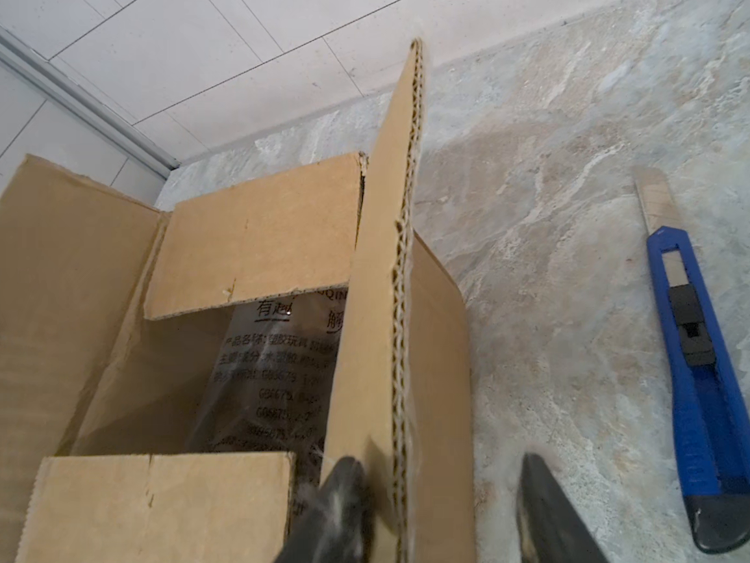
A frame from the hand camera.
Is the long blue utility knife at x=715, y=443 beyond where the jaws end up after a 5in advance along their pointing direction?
No
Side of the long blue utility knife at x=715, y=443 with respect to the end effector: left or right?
Right
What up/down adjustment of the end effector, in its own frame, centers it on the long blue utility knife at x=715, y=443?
Down 3.6in
